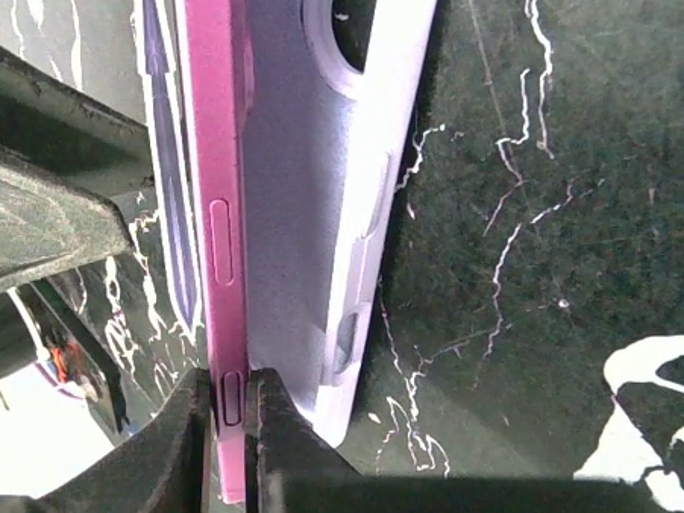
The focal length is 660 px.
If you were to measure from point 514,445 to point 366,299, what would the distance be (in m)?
0.04

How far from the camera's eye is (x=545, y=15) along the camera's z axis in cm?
9.5

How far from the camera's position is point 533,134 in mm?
104

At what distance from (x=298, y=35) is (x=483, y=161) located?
4.4 cm

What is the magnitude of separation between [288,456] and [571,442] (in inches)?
2.42

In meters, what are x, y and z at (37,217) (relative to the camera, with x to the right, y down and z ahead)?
(-0.070, -0.009, 0.146)

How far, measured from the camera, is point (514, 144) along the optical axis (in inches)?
4.21

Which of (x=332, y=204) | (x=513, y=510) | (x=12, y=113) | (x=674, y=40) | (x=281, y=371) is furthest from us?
(x=281, y=371)

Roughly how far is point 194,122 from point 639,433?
88mm

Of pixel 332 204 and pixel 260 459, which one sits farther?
pixel 332 204

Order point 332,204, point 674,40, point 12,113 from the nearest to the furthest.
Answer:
point 674,40 < point 332,204 < point 12,113

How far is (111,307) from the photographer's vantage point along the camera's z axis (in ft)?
0.98

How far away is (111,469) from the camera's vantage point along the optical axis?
0.269 ft

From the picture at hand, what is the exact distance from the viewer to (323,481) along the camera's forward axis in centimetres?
3.4

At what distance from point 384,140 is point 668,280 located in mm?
51

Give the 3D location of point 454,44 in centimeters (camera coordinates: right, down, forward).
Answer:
(1.7, -3.3, 10.7)

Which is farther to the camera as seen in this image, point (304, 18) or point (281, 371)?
point (281, 371)

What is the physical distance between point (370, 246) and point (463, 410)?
0.04 metres

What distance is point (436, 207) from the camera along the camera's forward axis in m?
0.12

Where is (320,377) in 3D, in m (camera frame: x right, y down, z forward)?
(-0.006, 0.031, 0.167)

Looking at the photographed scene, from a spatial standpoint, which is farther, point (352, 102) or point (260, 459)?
point (352, 102)

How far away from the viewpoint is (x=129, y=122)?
175mm

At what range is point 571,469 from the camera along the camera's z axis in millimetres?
128
